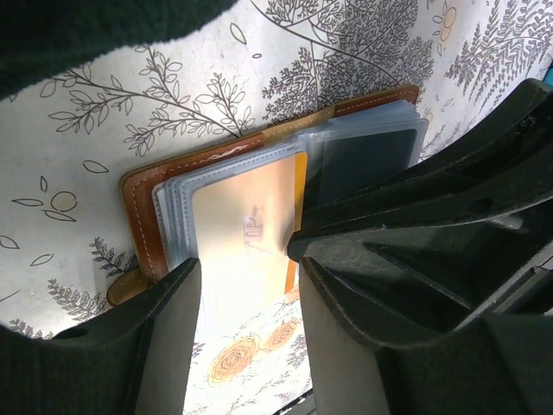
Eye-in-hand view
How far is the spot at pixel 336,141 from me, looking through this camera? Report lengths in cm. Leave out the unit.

16.6

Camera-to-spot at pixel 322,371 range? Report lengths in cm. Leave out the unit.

9.5

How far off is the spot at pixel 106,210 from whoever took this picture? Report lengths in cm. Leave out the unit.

12.0

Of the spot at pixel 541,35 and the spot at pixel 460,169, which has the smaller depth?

spot at pixel 460,169

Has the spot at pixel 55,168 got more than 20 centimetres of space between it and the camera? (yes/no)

No

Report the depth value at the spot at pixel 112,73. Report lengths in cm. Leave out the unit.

10.1

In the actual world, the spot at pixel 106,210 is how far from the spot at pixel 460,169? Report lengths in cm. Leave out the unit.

13.9

